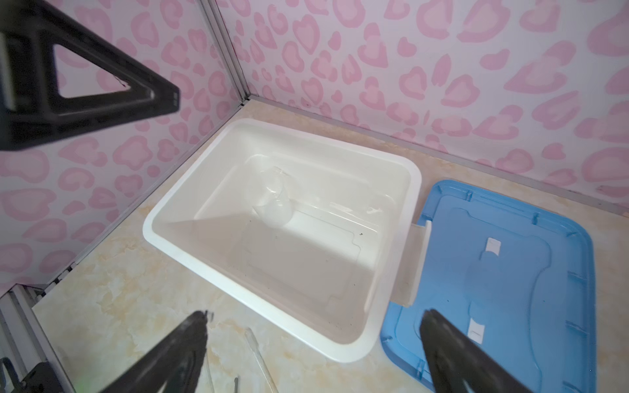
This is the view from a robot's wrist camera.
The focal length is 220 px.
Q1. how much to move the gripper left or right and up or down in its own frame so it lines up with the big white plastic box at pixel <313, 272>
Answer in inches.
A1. 0.2 inches right, then 8.2 inches down

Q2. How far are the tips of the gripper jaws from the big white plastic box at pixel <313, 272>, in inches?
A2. 12.5 inches

